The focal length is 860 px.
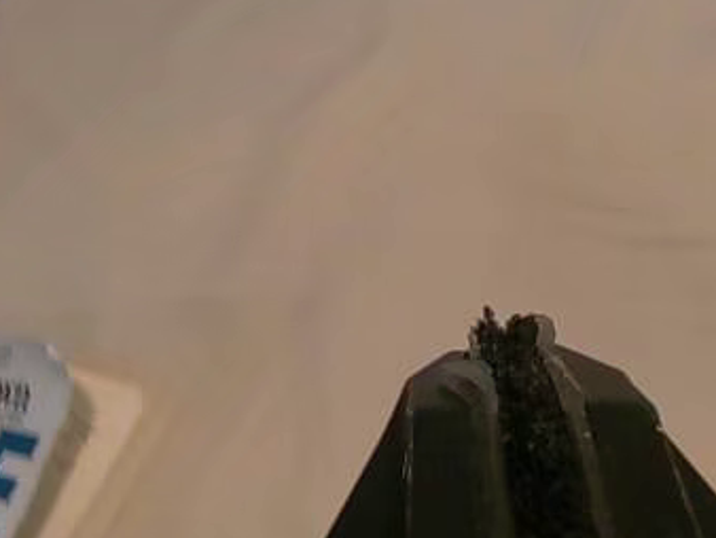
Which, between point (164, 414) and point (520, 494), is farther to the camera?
point (164, 414)

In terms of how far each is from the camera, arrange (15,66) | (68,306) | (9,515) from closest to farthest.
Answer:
(9,515) < (68,306) < (15,66)

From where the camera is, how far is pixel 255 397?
0.323 meters

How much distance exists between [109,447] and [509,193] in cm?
19.2

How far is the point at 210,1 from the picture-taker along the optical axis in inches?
20.69

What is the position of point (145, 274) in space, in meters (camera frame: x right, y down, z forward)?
(-0.093, 0.003, 0.380)

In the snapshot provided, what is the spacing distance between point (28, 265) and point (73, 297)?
0.037 metres

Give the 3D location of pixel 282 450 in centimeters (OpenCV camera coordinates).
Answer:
(-2.7, 6.5, 30.8)

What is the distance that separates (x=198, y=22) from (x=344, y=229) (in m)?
0.206

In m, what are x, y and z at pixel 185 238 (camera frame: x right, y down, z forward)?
(-0.077, -0.013, 0.391)

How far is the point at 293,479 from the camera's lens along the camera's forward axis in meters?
0.300

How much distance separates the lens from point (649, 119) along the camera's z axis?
38.4 centimetres

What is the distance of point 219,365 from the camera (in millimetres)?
336

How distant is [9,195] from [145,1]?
16.9 centimetres

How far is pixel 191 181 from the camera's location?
1.368 feet

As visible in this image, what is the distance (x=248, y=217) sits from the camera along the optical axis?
1.287ft

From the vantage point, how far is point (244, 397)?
0.324m

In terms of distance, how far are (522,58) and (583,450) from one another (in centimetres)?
38.4

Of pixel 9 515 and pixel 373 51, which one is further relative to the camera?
pixel 373 51

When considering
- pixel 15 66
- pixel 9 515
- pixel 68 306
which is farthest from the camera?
pixel 15 66

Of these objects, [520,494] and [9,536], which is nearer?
[520,494]

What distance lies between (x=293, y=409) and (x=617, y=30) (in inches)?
10.19

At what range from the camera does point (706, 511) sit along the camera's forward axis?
6.7cm
